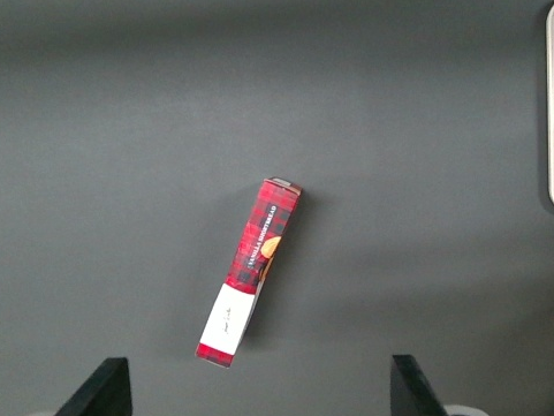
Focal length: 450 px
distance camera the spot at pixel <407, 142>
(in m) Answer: roughly 0.538 m
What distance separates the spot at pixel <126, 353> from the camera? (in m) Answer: roughly 0.601 m
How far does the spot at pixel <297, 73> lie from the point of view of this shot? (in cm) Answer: roughly 53.9 cm
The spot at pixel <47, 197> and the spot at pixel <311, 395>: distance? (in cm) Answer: roughly 42.6 cm
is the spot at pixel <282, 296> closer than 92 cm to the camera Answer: yep
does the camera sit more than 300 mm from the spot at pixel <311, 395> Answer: yep
